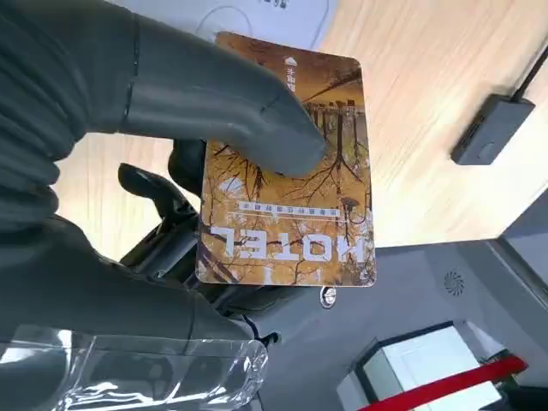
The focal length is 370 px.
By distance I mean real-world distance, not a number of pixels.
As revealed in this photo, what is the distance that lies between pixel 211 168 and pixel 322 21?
12.2cm

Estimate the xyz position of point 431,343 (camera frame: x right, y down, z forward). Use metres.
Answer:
(1.498, 1.312, 3.358)

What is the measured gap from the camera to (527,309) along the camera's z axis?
1172mm

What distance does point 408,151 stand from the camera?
0.318m

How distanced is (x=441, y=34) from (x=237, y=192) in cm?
21.5

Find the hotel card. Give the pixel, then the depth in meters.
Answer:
(288,195), 0.112 meters

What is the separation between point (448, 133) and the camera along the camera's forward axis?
31.9 centimetres

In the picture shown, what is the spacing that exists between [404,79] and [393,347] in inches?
135.23

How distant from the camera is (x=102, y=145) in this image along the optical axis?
0.742 feet

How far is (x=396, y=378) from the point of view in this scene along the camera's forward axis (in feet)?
10.031

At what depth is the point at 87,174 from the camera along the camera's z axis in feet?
0.782

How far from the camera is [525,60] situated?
0.286 meters

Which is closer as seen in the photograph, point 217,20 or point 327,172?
point 327,172

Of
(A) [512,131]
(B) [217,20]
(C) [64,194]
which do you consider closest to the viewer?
(B) [217,20]

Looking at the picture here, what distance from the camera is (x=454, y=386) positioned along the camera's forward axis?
1.076 metres

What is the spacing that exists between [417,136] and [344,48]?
120mm

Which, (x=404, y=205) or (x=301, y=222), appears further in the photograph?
(x=404, y=205)

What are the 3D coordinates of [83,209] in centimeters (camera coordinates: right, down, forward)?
(-12.5, 0.3, 25.7)
